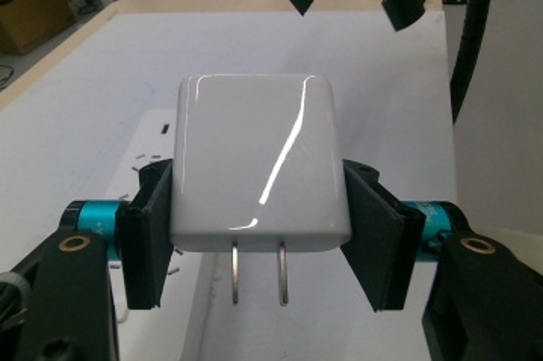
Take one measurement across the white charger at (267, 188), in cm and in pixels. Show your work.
Real size ≈ 4.8 cm
Edges: (173, 188), (344, 188)
Size in pixels = 344 - 173 = 171 px
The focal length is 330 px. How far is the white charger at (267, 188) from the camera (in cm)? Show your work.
Depth = focal length × real size / size in pixels = 330 × 4.8 / 171 = 9.3 cm
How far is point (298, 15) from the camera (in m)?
0.459
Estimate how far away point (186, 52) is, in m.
0.443
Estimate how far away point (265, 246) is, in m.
0.090
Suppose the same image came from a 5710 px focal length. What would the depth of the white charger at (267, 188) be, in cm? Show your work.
Depth = focal length × real size / size in pixels = 5710 × 4.8 / 171 = 160.3 cm
